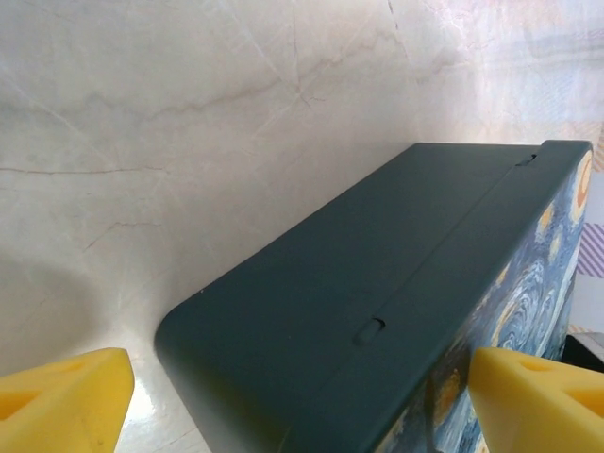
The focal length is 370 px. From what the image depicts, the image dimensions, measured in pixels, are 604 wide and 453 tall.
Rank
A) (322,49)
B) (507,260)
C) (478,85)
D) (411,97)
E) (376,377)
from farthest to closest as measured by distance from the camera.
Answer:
(478,85) > (411,97) > (322,49) > (507,260) > (376,377)

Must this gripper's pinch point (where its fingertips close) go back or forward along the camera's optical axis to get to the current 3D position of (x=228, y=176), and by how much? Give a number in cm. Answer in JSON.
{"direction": "forward", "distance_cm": 2.7}

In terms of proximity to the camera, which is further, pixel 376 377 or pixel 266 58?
pixel 266 58

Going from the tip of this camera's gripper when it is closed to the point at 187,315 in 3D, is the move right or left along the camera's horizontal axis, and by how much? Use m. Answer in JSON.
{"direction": "left", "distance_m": 0.033}

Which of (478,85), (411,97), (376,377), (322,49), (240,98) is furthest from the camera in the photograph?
(478,85)

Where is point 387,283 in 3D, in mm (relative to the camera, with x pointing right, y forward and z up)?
(23, 95, -14)

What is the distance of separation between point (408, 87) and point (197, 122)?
0.389ft

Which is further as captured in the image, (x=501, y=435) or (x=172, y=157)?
(x=172, y=157)

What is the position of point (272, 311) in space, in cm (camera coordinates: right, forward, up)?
(-0.6, 9.8, -2.2)

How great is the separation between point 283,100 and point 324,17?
0.037 metres

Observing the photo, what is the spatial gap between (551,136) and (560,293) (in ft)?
0.992

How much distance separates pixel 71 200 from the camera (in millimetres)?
90

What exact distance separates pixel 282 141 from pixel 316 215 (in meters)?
0.032

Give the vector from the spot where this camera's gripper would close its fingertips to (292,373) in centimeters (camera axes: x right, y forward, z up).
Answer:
(-0.2, -1.5, 0.4)

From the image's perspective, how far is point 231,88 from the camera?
115 millimetres

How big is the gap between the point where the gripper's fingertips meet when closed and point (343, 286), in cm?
2.4

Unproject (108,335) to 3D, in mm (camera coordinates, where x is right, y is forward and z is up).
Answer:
(-53, 103, -30)

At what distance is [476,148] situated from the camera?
0.161 meters

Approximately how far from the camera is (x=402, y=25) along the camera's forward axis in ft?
0.561

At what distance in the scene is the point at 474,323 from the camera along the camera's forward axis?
0.083 m

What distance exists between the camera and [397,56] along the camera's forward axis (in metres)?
0.172

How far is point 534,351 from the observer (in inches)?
5.59

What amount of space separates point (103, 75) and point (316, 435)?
9.3 centimetres

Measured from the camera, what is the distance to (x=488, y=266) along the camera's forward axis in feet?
0.297

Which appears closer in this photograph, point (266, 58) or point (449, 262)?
point (449, 262)

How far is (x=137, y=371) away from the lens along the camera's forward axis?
0.363ft

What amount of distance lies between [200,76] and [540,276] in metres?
0.124
